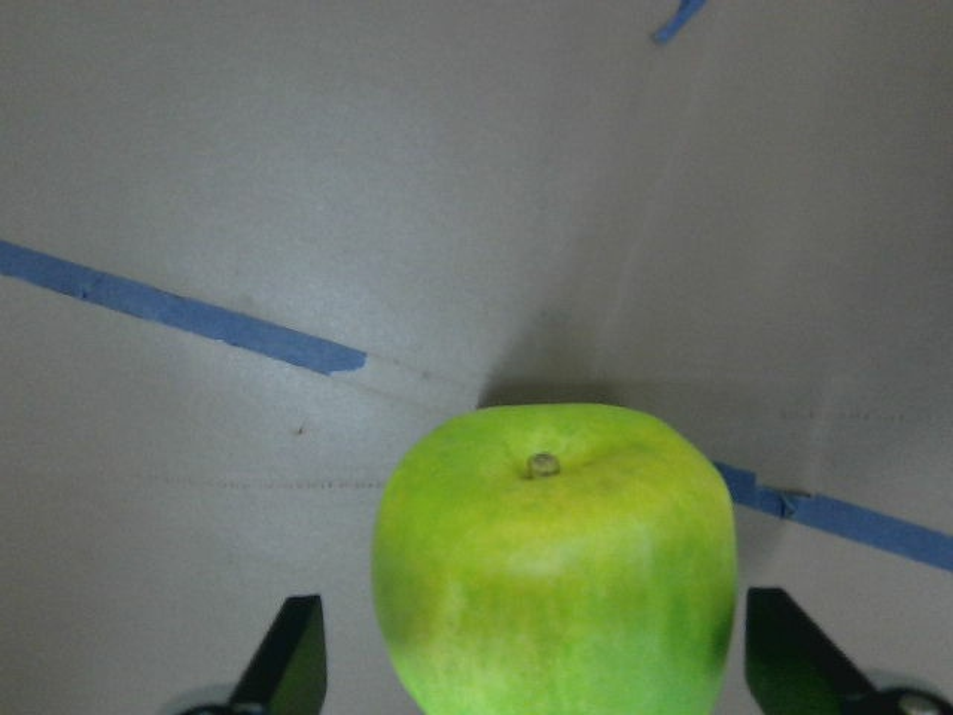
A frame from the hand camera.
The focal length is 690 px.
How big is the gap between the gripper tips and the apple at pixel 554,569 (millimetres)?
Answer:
approximately 42 millimetres
